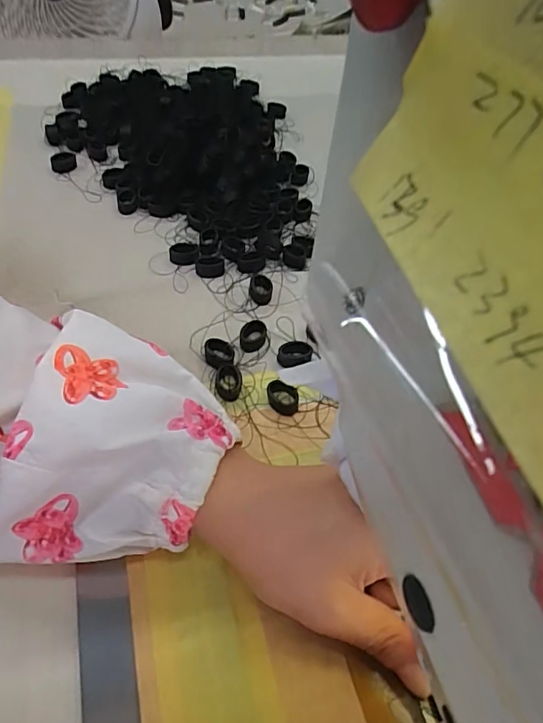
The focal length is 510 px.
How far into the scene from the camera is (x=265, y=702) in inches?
8.06

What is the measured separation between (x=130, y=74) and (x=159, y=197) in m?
0.207

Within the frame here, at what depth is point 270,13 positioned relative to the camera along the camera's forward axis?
1.008 metres

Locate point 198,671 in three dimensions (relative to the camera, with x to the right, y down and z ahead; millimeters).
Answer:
(-30, 127, 209)

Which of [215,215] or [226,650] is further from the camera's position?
[215,215]

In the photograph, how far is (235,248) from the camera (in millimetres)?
376

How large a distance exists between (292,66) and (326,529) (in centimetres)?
64.0

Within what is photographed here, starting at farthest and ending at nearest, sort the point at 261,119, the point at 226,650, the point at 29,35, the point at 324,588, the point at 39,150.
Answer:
the point at 29,35
the point at 261,119
the point at 39,150
the point at 226,650
the point at 324,588

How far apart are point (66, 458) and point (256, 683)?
0.120 meters

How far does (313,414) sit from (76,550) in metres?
0.143

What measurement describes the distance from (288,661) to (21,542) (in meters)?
0.122

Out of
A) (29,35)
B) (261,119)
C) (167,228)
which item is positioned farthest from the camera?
(29,35)

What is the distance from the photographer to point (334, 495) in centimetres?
20.5

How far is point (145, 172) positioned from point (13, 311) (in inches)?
8.66

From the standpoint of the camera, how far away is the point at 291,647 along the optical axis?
0.719 ft

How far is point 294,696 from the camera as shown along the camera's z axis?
0.207m

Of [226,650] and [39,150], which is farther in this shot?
[39,150]

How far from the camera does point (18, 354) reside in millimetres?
222

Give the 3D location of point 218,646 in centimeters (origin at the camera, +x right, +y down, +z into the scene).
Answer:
(-2.3, 12.0, 21.6)

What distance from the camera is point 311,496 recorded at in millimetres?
208

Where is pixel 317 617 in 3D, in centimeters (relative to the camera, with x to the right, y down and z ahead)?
(1.8, 9.9, 19.9)

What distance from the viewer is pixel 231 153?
1.393 ft

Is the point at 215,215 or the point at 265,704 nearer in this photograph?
the point at 265,704
